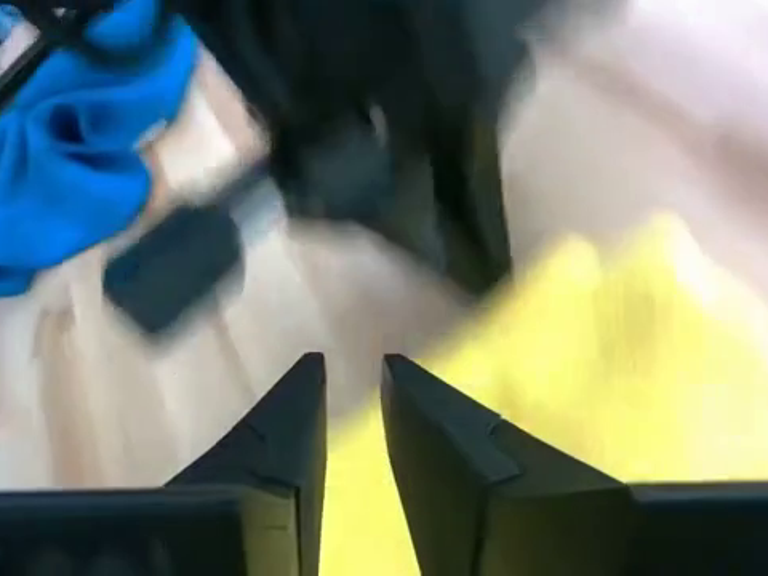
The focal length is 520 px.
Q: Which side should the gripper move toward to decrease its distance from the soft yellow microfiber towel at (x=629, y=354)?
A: Right.
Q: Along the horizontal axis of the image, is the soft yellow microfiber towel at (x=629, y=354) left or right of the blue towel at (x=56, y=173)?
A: Right.
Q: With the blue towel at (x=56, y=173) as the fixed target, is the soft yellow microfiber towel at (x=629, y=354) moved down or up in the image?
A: Up.
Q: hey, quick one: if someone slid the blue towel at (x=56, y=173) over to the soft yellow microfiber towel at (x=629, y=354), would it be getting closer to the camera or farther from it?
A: Closer.
